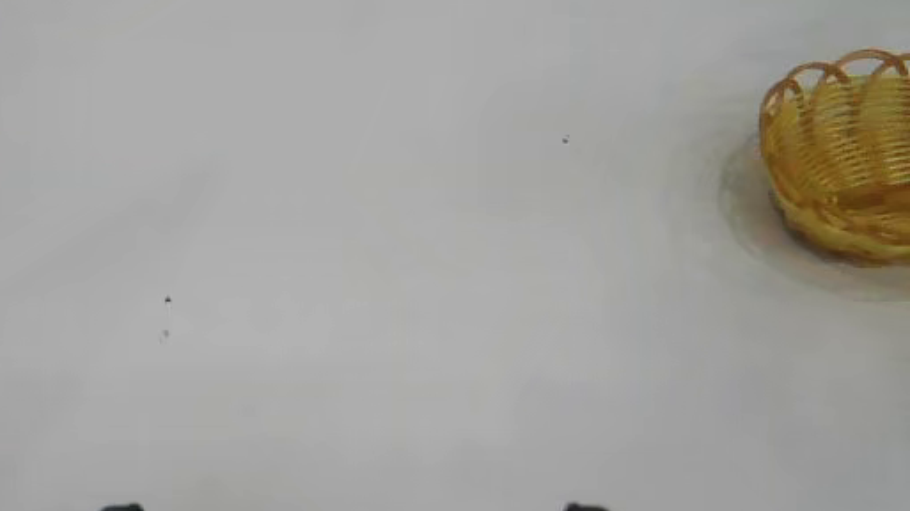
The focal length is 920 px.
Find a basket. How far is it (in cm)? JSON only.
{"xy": [832, 119], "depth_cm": 42.6}
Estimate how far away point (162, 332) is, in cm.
40.6
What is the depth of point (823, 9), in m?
0.536
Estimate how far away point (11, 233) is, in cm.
43.9
